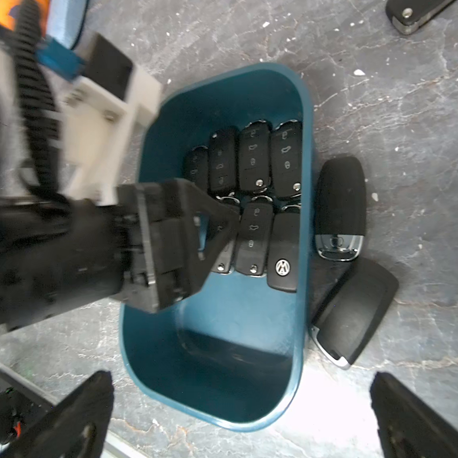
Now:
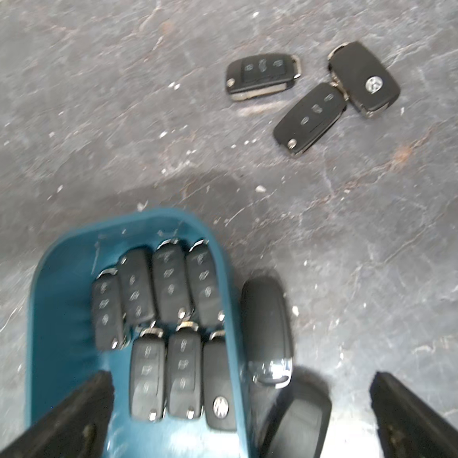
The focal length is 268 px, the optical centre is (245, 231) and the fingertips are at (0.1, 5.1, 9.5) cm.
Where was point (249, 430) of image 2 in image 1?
[308, 294]
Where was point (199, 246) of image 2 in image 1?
[285, 124]
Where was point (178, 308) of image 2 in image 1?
[256, 179]
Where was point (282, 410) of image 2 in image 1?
[343, 282]
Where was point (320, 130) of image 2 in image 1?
out of view
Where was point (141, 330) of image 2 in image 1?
[221, 197]
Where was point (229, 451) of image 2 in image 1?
[286, 308]
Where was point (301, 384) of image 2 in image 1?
[368, 262]
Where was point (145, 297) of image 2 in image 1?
[229, 167]
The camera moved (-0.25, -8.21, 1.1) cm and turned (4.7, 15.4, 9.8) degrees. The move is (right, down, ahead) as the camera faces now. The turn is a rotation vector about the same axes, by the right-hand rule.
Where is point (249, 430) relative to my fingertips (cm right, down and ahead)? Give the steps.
Match in image 1: (308, 294)
Lens distortion: small
Without the rotation = (308, 294) rotated by (-4.7, -15.4, -9.8) degrees = (247, 310)
Disparity in y = 310 − 430 = -120 px
Pixels from centre = 310 − 231 = 79 px
Depth = (focal length × move down − pixels from centre × move ahead) ÷ disparity = (268 × (-8.21) − 79 × 1.1) ÷ (-120) = (-2200.28 − 86.9) ÷ (-120) = -2287.18 ÷ (-120) = 19.1 cm
Right of the camera ≈ 0.3 cm
Down from the camera ≈ 13.3 cm
From the fingertips = (right, down, depth) − fingertips = (0.3, 13.3, 19.1) − (0.1, 5.1, 9.5) = (0.2, 8.2, 9.6) cm
If I closed now, would that point be between the fingertips? no
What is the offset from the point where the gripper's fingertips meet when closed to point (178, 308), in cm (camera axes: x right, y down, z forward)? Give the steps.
Match in image 1: (256, 179)
Lens distortion: small, but non-square pixels can throw off triangulation
Depth ≈ 23.0 cm
Right of the camera ≈ -5.8 cm
Down from the camera ≈ 6.2 cm
From the fingertips = (right, down, depth) − fingertips = (-5.8, 6.2, 23.0) − (0.1, 5.1, 9.5) = (-5.9, 1.1, 13.5) cm
If I closed now, would that point be between the fingertips? no
